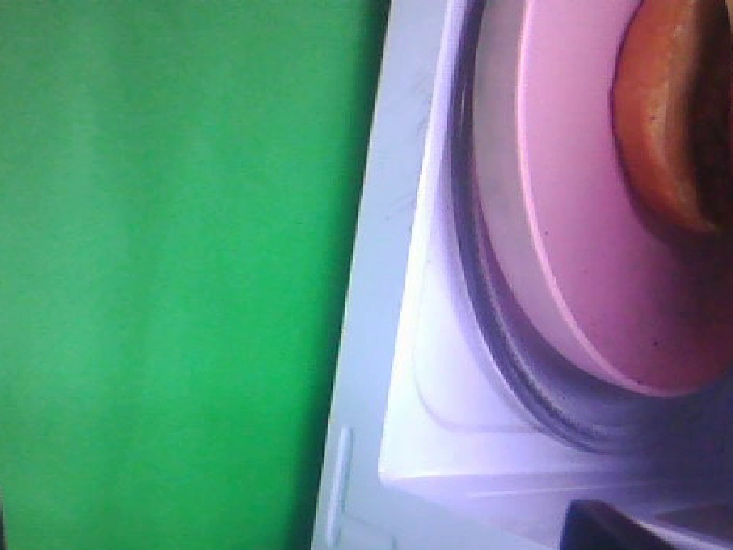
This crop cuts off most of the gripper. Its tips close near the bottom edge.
Find the gripper-frame vertical offset from the pointing axis to the burger @ (704, 117).
4.7 centimetres up.
Ignoring left-right and up-down, how far ahead of the fingers along the gripper's axis is the pink plate @ (571, 203)?
About 18.5 centimetres.
If you want to line up with the pink plate @ (571, 203), is it a left or a right move?
Right.
